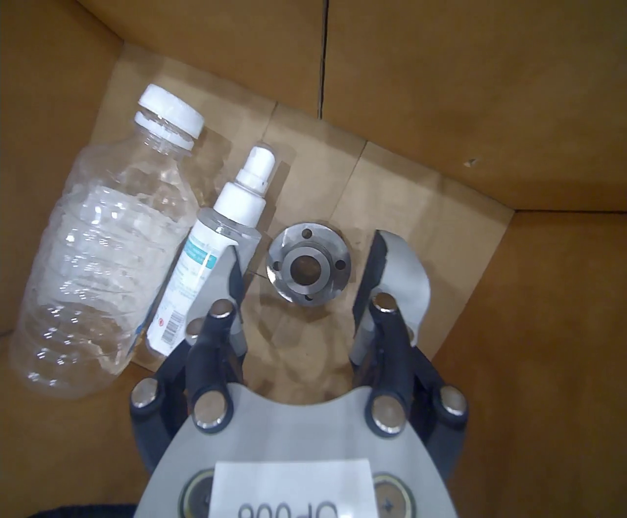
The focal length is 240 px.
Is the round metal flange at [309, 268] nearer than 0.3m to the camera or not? Yes.
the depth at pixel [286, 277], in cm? 15.0
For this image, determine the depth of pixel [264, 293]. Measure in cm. 16.5
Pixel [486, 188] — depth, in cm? 13.1
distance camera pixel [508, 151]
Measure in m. 0.089
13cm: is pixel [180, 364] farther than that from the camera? No.
